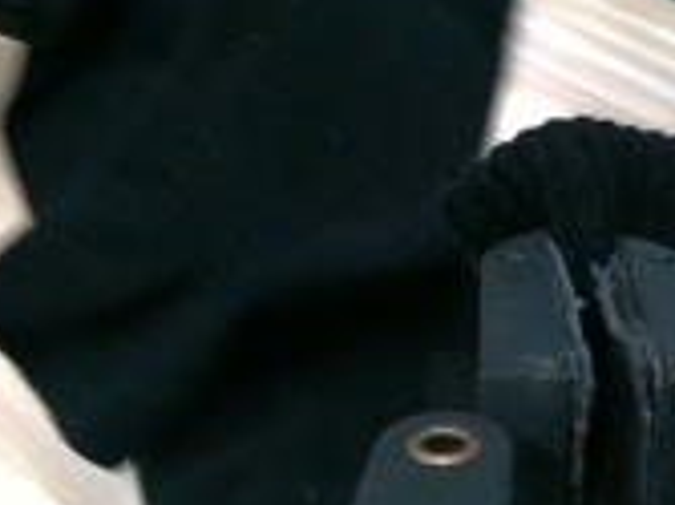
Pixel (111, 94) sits 23.3cm from the camera.
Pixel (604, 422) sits 8.3cm from the camera.
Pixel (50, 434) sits 19.3cm from the camera.
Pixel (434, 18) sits 22.0cm from the camera.
